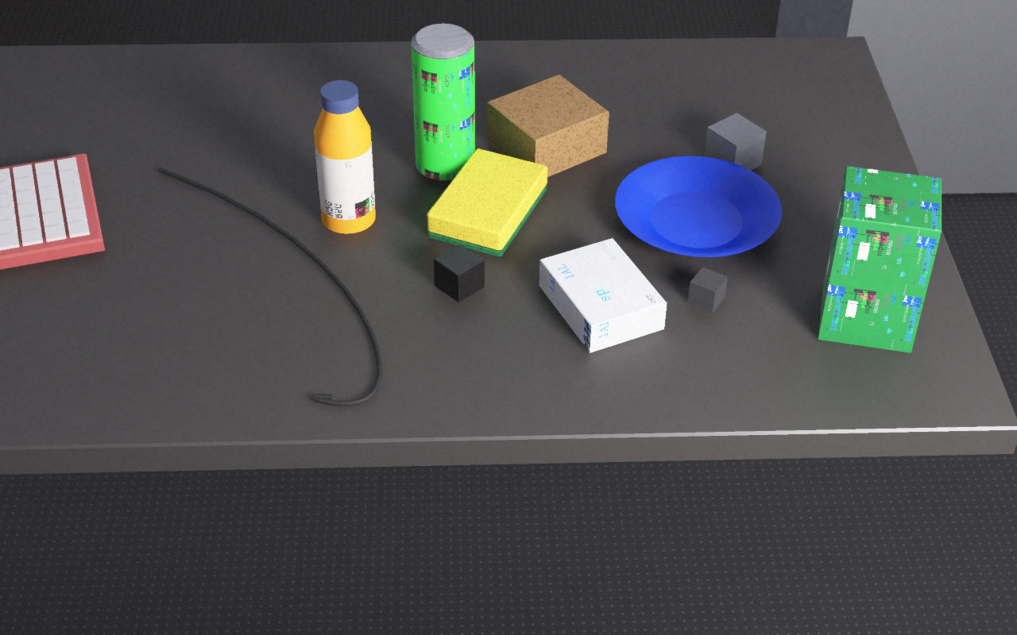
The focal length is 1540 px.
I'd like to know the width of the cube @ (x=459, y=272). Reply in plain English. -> Best guess: 0.04 metres.
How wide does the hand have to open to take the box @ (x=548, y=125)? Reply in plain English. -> Best guess: 0.10 metres.
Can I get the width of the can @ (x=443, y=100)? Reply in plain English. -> Close to 0.05 metres.
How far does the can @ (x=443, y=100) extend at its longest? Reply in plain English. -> It's about 0.14 metres long.
